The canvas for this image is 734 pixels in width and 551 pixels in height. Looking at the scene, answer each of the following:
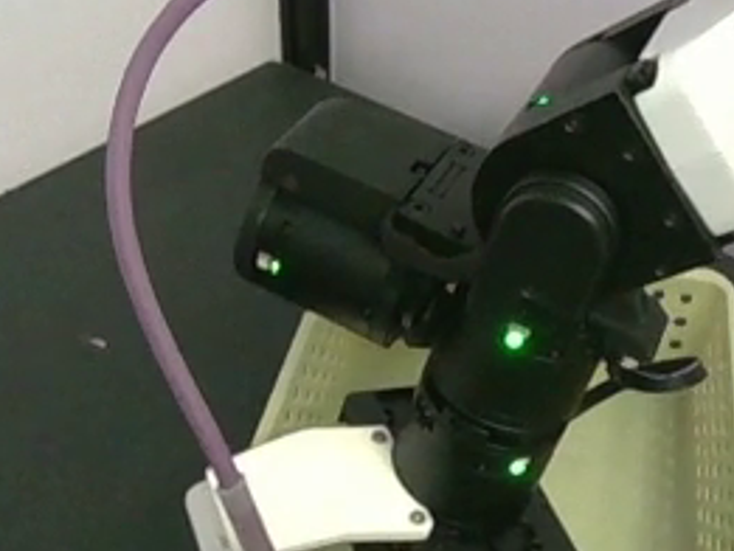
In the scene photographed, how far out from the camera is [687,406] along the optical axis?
579mm

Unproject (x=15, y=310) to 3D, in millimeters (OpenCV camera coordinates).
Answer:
(-195, 21, 672)

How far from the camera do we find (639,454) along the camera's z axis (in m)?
0.579

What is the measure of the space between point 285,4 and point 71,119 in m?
0.211

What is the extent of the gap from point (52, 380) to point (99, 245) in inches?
4.82

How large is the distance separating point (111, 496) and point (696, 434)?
0.293 m

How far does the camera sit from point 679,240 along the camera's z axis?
30.3 cm

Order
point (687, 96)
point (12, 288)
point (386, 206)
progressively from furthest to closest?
point (12, 288) > point (386, 206) > point (687, 96)

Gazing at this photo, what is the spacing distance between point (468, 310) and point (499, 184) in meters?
0.048

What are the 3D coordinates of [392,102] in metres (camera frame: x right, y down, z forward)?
(0.024, -0.143, 0.940)

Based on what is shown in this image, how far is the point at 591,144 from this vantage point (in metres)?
0.300

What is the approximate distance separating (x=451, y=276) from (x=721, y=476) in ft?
0.725

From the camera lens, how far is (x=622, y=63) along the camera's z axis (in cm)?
30.6

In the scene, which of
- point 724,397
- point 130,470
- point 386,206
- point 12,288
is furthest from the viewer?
point 12,288

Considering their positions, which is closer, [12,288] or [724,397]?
[724,397]

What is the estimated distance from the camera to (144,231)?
0.736 m

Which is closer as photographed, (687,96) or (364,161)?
(687,96)

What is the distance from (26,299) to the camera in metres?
0.679

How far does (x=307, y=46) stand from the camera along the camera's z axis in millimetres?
941

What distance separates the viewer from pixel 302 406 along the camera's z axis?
20.96 inches

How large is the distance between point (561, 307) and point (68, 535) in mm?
311

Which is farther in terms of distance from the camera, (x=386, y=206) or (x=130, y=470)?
(x=130, y=470)

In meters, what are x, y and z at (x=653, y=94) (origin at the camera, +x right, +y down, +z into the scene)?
(0.075, -0.048, 0.285)
